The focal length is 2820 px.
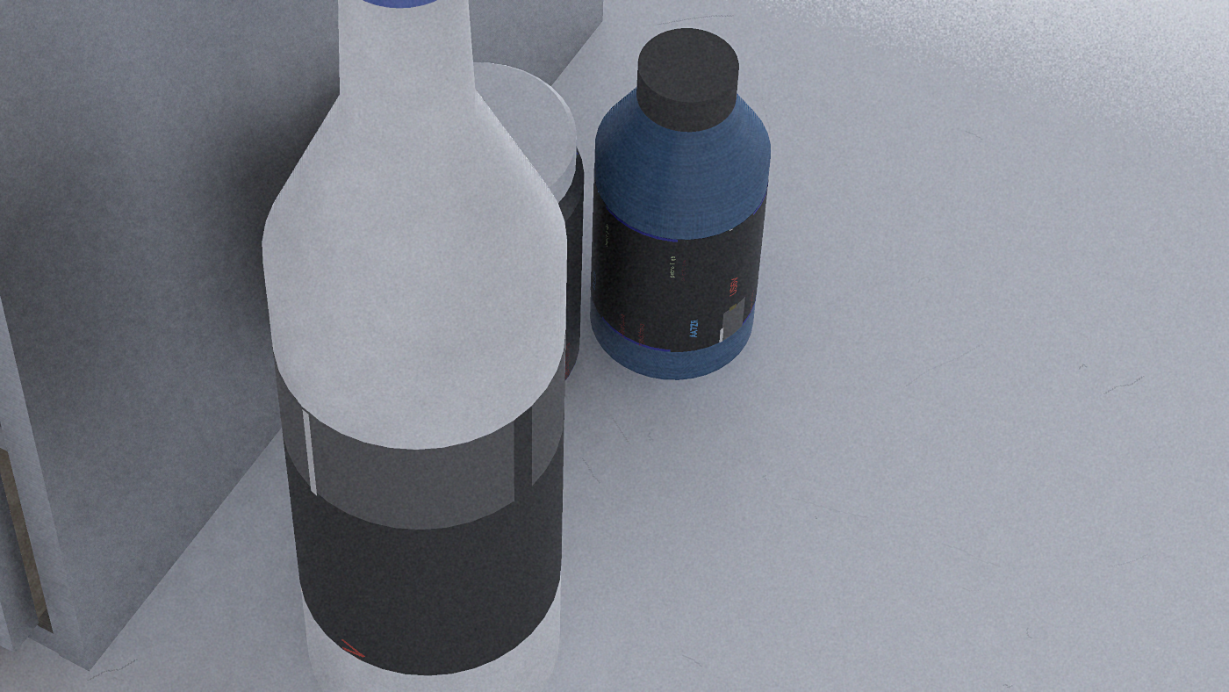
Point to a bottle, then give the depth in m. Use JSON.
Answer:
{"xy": [679, 212], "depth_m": 0.845}

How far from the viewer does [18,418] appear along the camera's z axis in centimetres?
74.1

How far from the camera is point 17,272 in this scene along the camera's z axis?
700mm

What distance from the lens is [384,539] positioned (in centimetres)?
74.2

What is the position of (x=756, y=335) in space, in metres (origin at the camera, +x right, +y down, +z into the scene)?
(0.046, -0.004, 0.923)

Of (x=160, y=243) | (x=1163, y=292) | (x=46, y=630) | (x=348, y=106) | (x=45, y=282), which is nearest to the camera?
(x=348, y=106)

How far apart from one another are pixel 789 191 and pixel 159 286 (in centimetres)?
26.5

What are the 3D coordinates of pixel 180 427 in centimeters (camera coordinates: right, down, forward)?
(-12.7, 2.4, 82.6)

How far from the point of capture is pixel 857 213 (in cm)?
95.6

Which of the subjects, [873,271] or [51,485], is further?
[873,271]

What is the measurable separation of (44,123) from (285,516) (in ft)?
0.735

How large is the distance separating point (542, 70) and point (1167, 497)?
0.853ft

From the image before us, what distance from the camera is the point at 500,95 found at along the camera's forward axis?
2.758 ft

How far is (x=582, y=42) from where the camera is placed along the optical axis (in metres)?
0.998

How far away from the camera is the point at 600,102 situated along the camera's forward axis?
38.74 inches

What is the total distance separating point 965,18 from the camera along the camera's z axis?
39.90 inches

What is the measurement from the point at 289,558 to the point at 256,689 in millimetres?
47

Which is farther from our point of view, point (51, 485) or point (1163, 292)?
point (1163, 292)
